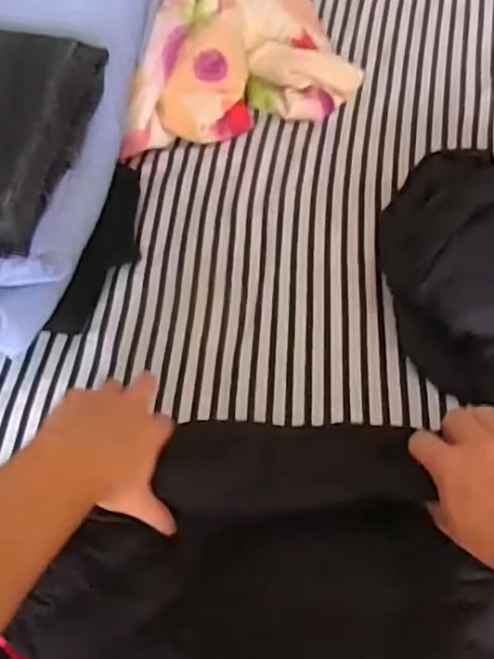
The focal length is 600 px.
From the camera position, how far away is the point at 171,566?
479 millimetres

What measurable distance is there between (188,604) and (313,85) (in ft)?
2.234

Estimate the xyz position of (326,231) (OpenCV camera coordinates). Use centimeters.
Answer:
(9.2, -11.2, 76.0)

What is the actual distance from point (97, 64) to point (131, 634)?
0.580 meters

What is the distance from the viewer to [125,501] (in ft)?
1.385

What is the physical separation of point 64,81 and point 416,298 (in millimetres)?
418

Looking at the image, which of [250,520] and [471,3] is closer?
[250,520]

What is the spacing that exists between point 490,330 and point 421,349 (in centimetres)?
6.5

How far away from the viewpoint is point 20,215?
0.562 m

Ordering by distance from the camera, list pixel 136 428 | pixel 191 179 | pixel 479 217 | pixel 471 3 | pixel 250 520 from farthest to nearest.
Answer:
1. pixel 471 3
2. pixel 191 179
3. pixel 479 217
4. pixel 250 520
5. pixel 136 428

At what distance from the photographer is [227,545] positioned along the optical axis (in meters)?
0.498

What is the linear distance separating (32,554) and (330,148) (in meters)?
0.669

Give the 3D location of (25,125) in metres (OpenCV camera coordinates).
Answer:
(-0.216, -0.194, 0.598)

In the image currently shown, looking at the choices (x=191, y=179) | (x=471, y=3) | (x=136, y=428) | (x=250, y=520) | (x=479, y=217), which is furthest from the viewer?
(x=471, y=3)

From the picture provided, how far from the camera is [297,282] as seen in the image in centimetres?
71.3

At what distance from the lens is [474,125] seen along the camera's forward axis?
0.855 m

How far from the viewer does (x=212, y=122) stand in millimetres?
821

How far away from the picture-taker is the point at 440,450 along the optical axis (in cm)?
46.2

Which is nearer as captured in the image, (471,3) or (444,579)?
(444,579)

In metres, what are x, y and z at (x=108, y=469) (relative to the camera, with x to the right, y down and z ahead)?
(-0.098, 0.099, 0.401)

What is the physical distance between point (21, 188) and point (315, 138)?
0.422m

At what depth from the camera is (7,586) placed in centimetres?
29.2
